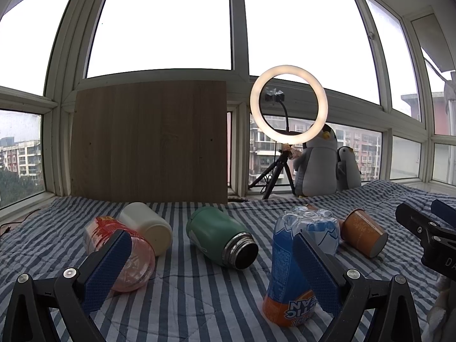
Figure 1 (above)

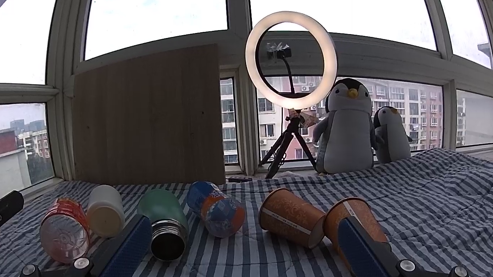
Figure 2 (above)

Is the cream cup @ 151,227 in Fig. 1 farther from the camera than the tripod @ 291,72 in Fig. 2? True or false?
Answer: False
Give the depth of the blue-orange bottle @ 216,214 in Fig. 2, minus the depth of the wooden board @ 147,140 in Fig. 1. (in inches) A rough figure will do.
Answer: -11 inches
